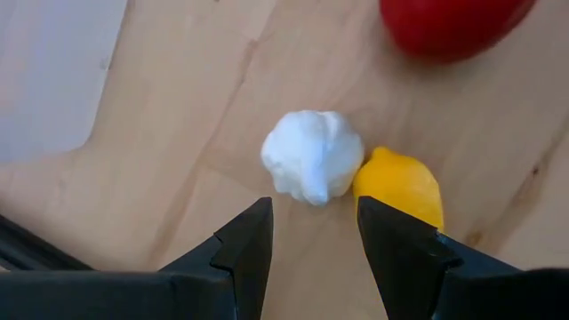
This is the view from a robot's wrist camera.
* **the yellow fruit at (397, 183) lateral offset relative to the gripper:** 4.7 centimetres to the right
* **fingertip-to-white garlic bulb at (313, 168) distance:** 4.1 centimetres
* **the yellow fruit at (397, 183) depth estimate:** 14.9 centimetres
